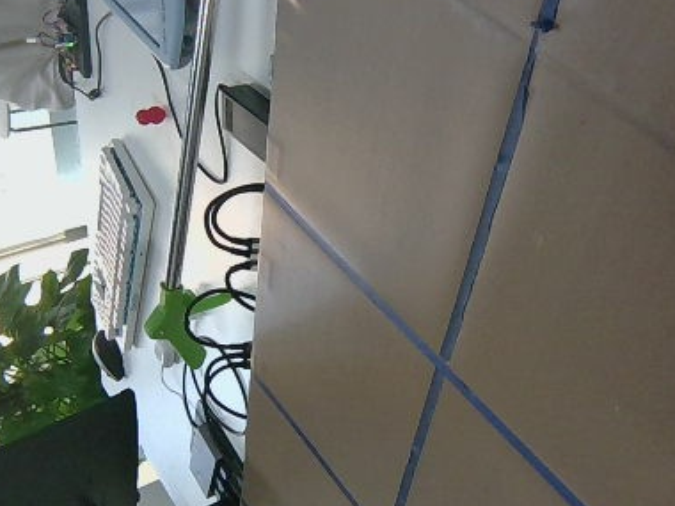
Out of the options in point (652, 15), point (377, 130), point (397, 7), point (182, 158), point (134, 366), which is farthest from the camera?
point (134, 366)

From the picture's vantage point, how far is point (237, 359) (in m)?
0.971

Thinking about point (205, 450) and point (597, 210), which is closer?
point (597, 210)

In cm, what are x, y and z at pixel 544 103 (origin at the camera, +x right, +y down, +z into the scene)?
(10.7, -7.7, 42.8)

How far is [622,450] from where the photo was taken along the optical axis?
0.451 m

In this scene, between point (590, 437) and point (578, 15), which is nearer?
point (578, 15)

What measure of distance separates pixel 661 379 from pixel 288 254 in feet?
1.209

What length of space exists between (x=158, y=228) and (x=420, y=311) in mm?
672

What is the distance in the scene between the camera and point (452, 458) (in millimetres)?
596

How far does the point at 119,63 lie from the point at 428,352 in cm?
71.2

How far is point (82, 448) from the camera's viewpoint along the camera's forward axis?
1.032 metres

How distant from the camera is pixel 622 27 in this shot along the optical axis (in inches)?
14.80

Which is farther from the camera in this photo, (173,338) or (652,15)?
(173,338)

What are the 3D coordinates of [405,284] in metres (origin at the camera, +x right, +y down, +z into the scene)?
(0.048, 0.023, 0.579)

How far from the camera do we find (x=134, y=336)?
1.424 metres

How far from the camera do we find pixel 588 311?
44.3cm

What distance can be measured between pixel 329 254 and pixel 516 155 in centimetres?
23.2

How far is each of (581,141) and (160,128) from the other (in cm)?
73.8

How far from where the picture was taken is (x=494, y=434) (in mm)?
545

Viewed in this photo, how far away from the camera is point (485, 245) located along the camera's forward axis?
1.635 feet

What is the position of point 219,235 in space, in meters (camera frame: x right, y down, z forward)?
(-0.129, -0.019, 0.908)

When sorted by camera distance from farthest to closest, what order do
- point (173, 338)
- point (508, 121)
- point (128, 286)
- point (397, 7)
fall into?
1. point (128, 286)
2. point (173, 338)
3. point (397, 7)
4. point (508, 121)

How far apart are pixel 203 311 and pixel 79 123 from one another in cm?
48.4
